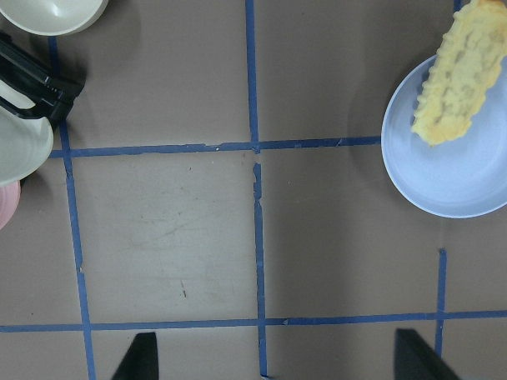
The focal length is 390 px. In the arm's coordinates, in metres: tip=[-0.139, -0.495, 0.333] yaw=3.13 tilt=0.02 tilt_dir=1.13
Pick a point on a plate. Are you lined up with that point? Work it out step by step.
Plate: at (455, 178)
Spot straight below the gripper: (256, 210)
Gap right in the image: about 0.251 m
Gap up in the image: about 0.037 m
Image right, in the arm's axes = (cos(yaw), sin(yaw)) = (cos(3.13), sin(3.13)) = (-1.000, 0.012)
Image up, in the arm's axes = (-sin(yaw), cos(yaw)) = (-0.012, -1.000)
Move = gap right * image right + gap up * image up = 0.251 * (-1.000, 0.012) + 0.037 * (-0.012, -1.000) = (-0.251, -0.034) m
Goal = tip + move = (-0.139, -0.495) + (-0.251, -0.034) = (-0.390, -0.529) m
Length of the move = sqrt((-0.251)^2 + (-0.034)^2) = 0.253 m
Lined up (within 0.02 m)? 0.253 >= 0.02, so no
